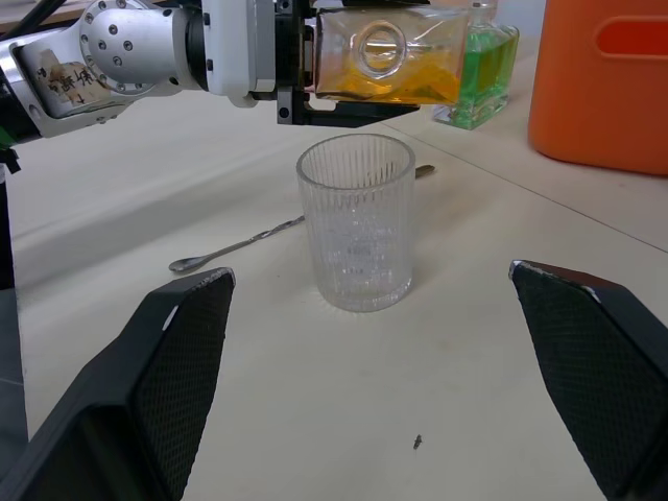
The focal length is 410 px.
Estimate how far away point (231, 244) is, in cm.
32.8
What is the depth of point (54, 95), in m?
0.25
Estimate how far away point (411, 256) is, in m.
0.26
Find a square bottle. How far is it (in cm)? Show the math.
Pixel: (388, 57)
Endpoints: (316, 50), (463, 57)
Size in pixels = sqrt((463 - 316)^2 + (57 - 50)^2) = 147 px
Physical size ≈ 8.1 cm
Distance = focal length * physical size / size in pixels = 410 * 8.1 / 147 = 22.6 cm
